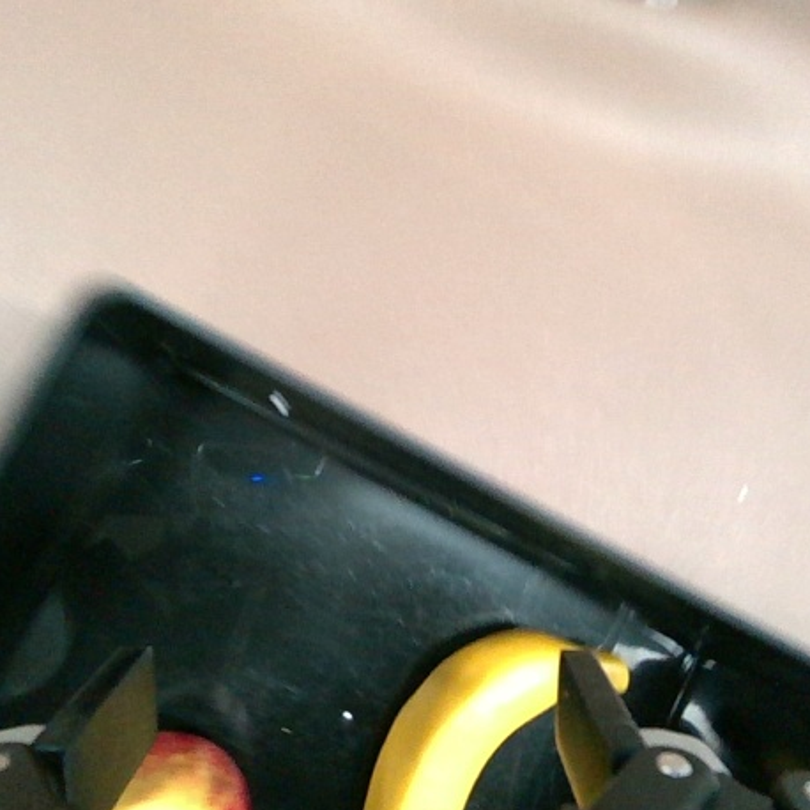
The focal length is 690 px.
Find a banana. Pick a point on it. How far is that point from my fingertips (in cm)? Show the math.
Where the fingertips would meet: at (356, 691), depth: about 16.4 cm
Banana: at (497, 681), depth: about 28.3 cm
Forward = object depth - fingertip depth = 28.3 - 16.4 = 11.9 cm
Right of the fingertips: about 5.1 cm
Down from the fingertips: about 4.1 cm
Straight-line distance = sqrt(forward^2 + right^2 + down^2) = sqrt(11.9^2 + 5.1^2 + 4.1^2) = 13.6 cm
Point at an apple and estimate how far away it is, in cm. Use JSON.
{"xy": [184, 800], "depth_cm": 24.2}
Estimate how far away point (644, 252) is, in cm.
34.2
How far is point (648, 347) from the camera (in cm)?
34.1
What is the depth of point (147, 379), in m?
0.30
